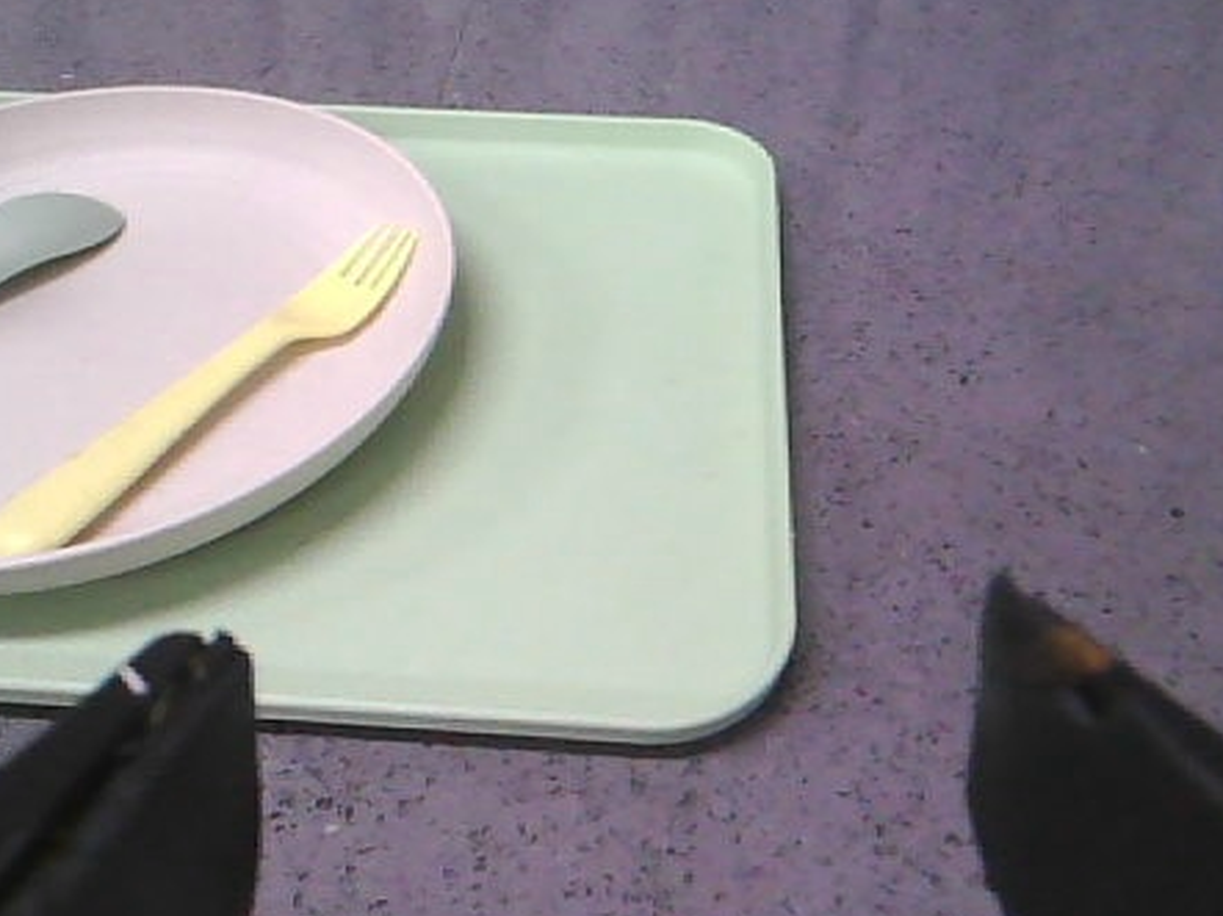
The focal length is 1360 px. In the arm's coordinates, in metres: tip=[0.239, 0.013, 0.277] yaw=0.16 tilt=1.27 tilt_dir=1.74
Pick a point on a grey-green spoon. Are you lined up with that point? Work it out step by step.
Grey-green spoon: pixel (23, 233)
Going straight down, the gripper lands: below the picture
Error right in the picture ≈ -0.189 m
Error up in the picture ≈ 0.298 m
Picture right, in the arm's axes = (cos(yaw), sin(yaw)) = (cos(0.16), sin(0.16)) = (0.987, 0.159)
Picture up, in the arm's axes = (-sin(yaw), cos(yaw)) = (-0.159, 0.987)
Move = error right * picture right + error up * picture up = -0.189 * (0.987, 0.159) + 0.298 * (-0.159, 0.987) = (-0.234, 0.264) m
New position = tip + move = (0.239, 0.013) + (-0.234, 0.264) = (0.005, 0.277) m
Distance to move = sqrt((-0.234)^2 + 0.264^2) = 0.353 m
Lined up (within 0.02 m)? 0.353 >= 0.02, so no
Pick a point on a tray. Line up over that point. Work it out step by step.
Tray: pixel (552, 557)
Going straight down, the gripper lands: below the picture
Error right in the picture ≈ -0.019 m
Error up in the picture ≈ 0.172 m
Picture right, in the arm's axes = (cos(yaw), sin(yaw)) = (cos(0.16), sin(0.16)) = (0.987, 0.159)
Picture up, in the arm's axes = (-sin(yaw), cos(yaw)) = (-0.159, 0.987)
Move = error right * picture right + error up * picture up = -0.019 * (0.987, 0.159) + 0.172 * (-0.159, 0.987) = (-0.046, 0.167) m
New position = tip + move = (0.239, 0.013) + (-0.046, 0.167) = (0.193, 0.180) m
Distance to move = sqrt((-0.046)^2 + 0.167^2) = 0.173 m
Lined up already (within 0.02 m)? 0.173 >= 0.02, so no
